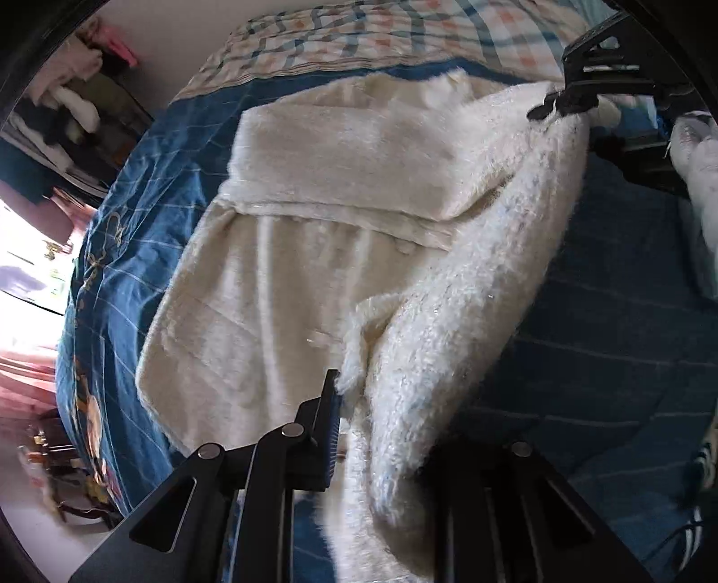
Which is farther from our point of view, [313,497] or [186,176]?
[186,176]

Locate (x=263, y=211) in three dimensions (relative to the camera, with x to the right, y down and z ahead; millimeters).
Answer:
(-108, -103, 272)

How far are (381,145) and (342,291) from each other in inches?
6.59

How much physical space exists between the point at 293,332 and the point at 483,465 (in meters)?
0.194

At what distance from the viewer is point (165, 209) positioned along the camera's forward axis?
1.102 feet

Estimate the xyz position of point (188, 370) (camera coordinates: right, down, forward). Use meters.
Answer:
(-0.180, 0.067, 0.238)

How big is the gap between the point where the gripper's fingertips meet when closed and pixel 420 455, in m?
0.062

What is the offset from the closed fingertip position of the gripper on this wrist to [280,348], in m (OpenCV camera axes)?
(-0.072, 0.002, 0.101)

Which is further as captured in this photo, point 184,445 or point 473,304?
point 184,445

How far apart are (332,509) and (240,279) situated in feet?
0.763

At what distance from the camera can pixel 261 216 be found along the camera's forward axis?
0.899ft

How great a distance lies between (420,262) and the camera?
0.735 feet

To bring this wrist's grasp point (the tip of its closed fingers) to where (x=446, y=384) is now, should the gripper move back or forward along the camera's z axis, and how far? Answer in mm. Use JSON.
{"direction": "back", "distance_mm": 54}

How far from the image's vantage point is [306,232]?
25.8cm

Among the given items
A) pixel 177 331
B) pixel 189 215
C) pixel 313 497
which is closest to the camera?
pixel 313 497

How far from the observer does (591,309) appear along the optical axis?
0.175 meters

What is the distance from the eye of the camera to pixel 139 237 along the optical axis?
0.340 meters

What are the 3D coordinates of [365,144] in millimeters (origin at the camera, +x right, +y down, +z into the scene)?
(2, -178, 268)

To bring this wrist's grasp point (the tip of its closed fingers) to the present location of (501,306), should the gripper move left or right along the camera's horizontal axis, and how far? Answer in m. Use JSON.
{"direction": "right", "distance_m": 0.043}

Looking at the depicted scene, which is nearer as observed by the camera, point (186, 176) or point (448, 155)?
point (448, 155)

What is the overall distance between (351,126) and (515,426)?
356mm

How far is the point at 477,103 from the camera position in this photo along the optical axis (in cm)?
21.9

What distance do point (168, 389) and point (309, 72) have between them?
1.766 feet

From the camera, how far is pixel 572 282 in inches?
7.31

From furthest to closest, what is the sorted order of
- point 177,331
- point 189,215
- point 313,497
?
point 189,215 > point 177,331 > point 313,497

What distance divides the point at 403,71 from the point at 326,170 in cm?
23.1

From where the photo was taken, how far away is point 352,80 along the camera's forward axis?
28.6cm
